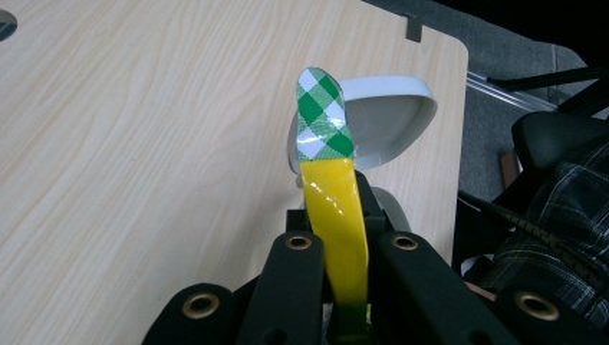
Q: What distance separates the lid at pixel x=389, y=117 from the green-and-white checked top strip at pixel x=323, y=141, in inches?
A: My estimate is 3.9 inches.
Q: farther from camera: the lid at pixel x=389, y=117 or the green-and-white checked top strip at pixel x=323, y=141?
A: The lid is further.
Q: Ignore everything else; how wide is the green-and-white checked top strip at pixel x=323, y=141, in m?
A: Best guess: 0.013 meters.
